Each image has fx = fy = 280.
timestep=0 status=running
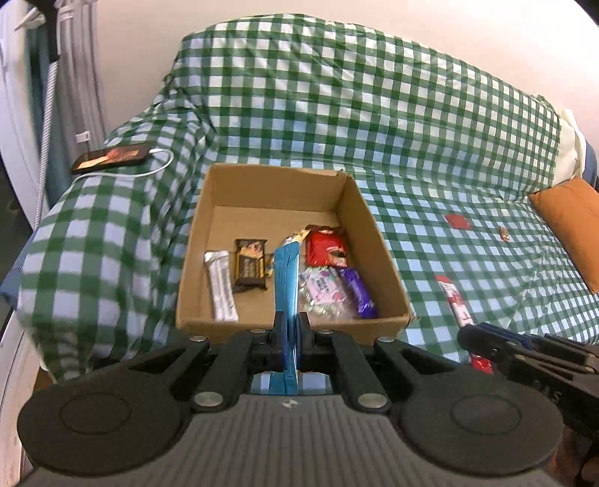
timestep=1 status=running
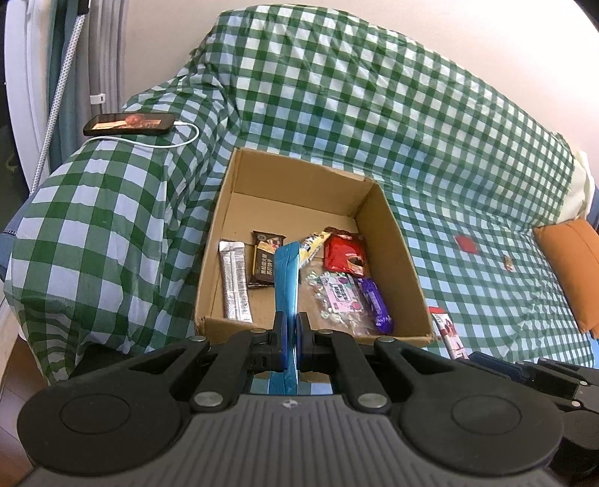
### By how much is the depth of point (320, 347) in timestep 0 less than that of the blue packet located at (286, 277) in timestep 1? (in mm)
49 mm

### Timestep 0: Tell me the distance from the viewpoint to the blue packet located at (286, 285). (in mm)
148 mm

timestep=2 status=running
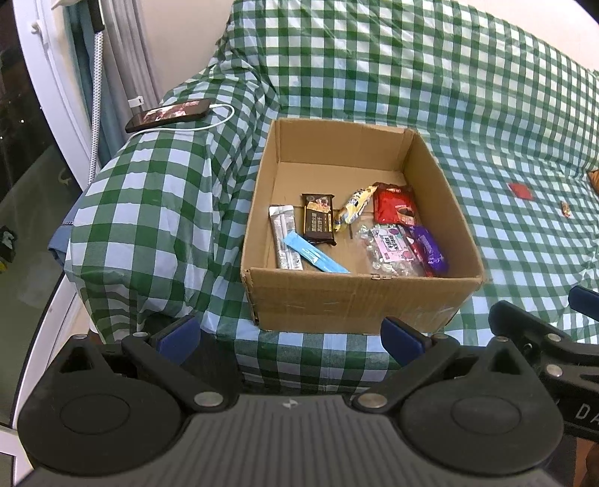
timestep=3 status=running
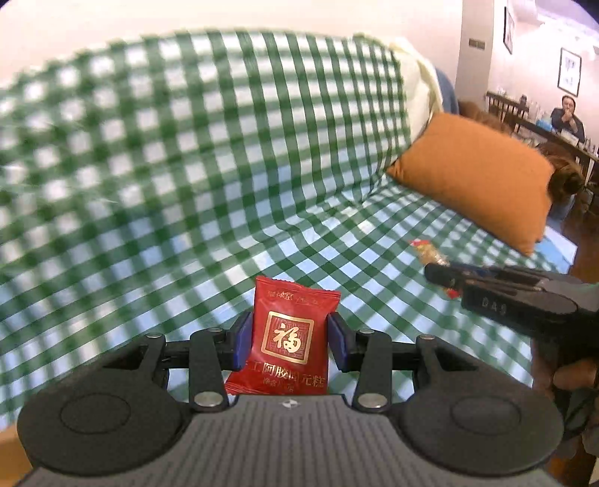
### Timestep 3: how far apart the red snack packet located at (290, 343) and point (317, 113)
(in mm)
561 mm

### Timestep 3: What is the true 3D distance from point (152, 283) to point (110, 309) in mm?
92 mm

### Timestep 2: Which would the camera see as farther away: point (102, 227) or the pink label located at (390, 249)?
The pink label located at (390, 249)

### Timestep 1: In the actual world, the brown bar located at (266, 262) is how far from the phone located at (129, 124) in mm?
329 mm

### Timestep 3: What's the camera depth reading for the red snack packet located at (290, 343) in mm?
144 mm

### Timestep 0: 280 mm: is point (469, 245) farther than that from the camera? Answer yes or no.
Yes

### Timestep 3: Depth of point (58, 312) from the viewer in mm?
351 mm

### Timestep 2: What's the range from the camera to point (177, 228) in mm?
341 mm

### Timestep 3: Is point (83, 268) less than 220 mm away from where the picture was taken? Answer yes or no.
No

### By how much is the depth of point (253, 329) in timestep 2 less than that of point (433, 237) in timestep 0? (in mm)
262 mm

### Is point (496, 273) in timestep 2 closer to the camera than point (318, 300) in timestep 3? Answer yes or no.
No

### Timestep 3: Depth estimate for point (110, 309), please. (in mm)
401 mm

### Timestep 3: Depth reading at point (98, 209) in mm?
364 mm

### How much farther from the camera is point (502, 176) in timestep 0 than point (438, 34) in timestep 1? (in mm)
194 mm

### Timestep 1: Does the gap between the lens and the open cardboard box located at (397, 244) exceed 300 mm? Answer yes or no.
Yes

